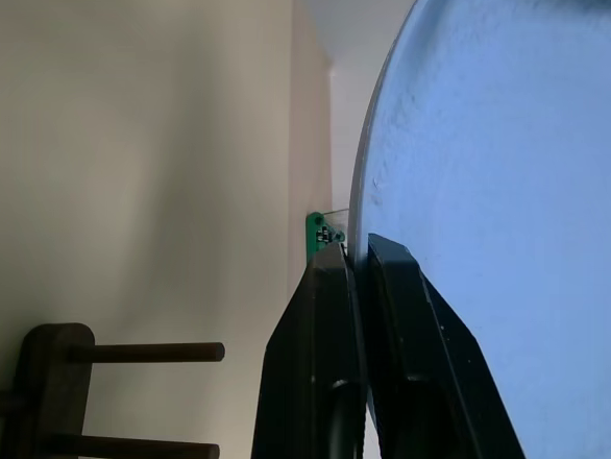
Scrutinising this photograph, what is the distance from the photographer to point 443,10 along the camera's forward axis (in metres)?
0.108

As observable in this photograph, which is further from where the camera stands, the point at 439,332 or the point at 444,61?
the point at 444,61

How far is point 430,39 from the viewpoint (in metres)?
0.106

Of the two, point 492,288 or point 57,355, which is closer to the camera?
point 492,288

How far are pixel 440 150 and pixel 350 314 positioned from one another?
0.066m

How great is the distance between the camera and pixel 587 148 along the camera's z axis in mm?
140

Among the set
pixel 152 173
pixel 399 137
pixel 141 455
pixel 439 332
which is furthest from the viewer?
pixel 152 173

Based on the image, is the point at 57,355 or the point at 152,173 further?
the point at 152,173

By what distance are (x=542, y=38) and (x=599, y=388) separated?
4.60 inches

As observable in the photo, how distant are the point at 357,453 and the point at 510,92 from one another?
11.5 centimetres

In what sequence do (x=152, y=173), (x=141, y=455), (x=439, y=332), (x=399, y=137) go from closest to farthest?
(x=439, y=332), (x=399, y=137), (x=141, y=455), (x=152, y=173)

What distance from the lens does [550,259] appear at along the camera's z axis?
13.0 cm

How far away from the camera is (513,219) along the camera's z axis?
12.5 centimetres

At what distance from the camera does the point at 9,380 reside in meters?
0.176

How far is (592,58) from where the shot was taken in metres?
0.142

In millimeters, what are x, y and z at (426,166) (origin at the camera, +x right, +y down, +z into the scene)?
(33, -17, 112)

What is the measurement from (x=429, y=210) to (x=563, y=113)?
68mm

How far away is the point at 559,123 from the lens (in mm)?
136

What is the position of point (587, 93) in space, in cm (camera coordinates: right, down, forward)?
(9.9, -4.8, 14.1)

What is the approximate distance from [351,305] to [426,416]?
0.020 meters

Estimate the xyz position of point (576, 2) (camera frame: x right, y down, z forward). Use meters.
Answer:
(0.091, -0.076, 0.135)

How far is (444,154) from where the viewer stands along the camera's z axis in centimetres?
11.5

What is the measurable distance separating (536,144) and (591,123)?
0.030 meters
